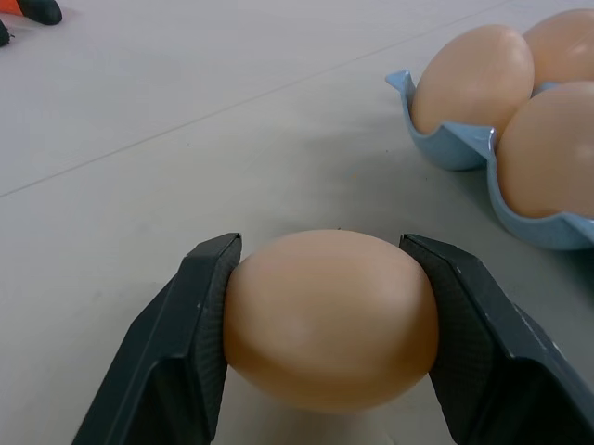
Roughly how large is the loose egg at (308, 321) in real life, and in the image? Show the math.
Physical size ≈ 4.4 cm
Endpoints: (224, 321), (438, 321)
Apparent size = 438 - 224 = 214 px
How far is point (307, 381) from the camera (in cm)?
6.7
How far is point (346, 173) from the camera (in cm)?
15.4
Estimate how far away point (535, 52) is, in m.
0.134
